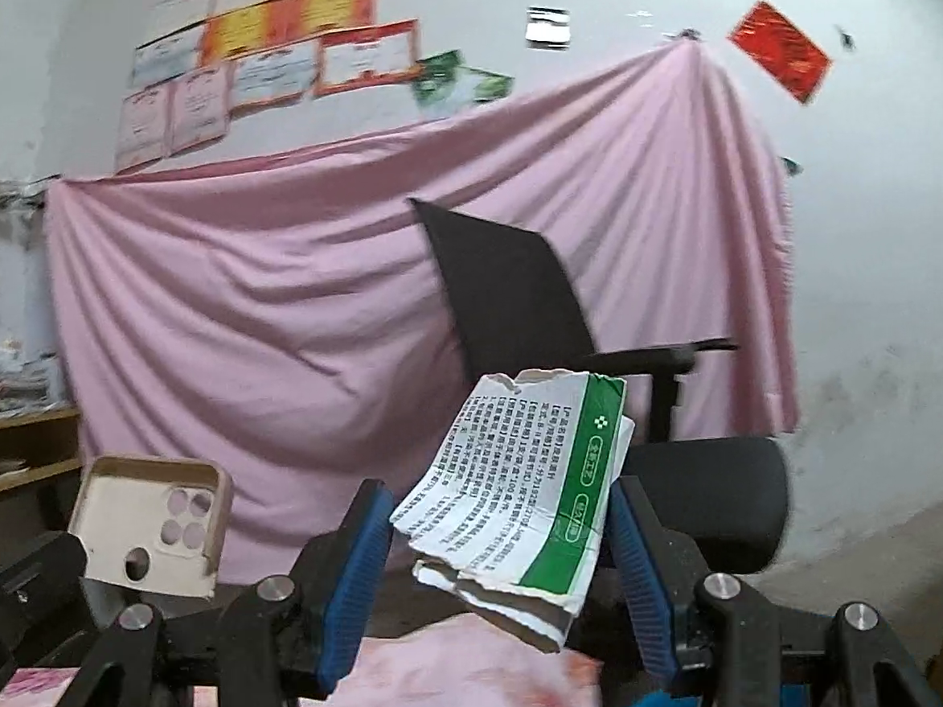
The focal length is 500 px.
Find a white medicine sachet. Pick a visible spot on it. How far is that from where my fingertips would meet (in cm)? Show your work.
Where the fingertips would meet: pixel (497, 505), depth ≈ 12.9 cm
White medicine sachet: pixel (504, 519), depth ≈ 11.1 cm
Forward = object depth − fingertip depth = 11.1 − 12.9 = -1.8 cm
Right of the fingertips ≈ 0.2 cm
Down from the fingertips ≈ -0.2 cm
Total distance = √(forward² + right² + down²) = √((-1.8)² + 0.2² + (-0.2)²) = 1.8 cm
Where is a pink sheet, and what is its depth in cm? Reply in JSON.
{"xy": [254, 316], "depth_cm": 101.7}
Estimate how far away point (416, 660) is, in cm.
30.2
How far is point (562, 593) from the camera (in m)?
0.097
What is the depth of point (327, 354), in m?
1.040
